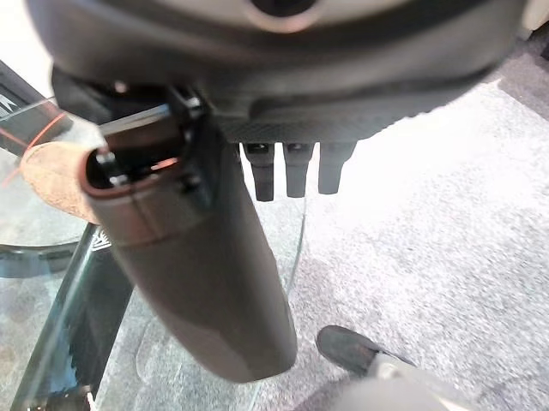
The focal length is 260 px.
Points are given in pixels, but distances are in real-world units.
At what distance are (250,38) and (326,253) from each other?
2.004 feet

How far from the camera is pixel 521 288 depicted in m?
0.51

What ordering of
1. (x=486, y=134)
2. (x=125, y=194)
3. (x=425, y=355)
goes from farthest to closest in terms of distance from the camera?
1. (x=486, y=134)
2. (x=425, y=355)
3. (x=125, y=194)

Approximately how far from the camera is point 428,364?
0.49 m

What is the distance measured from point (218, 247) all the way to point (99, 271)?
0.35 m

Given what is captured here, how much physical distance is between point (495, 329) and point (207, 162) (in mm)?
660

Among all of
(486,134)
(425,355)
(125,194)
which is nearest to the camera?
(125,194)

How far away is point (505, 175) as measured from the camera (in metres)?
0.60

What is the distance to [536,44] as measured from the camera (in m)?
0.64

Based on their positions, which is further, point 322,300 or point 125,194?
point 322,300

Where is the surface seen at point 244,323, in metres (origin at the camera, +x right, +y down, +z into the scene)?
(-0.008, 0.033, 0.078)

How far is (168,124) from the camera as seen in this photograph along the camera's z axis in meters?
0.06

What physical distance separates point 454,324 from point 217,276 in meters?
0.61

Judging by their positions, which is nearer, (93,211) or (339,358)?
(93,211)

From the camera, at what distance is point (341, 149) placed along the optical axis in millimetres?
107

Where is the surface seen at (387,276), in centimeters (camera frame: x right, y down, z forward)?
(25.3, 14.2, 57.2)

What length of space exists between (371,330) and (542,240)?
0.40 m

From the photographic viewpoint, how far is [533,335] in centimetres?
47.2

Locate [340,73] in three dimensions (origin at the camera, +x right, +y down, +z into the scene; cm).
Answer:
(1.3, -2.7, 4.9)

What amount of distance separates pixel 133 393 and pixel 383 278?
1.988ft

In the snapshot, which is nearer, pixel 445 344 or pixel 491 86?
pixel 445 344

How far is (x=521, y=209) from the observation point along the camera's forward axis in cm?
56.4

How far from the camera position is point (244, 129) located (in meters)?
0.07
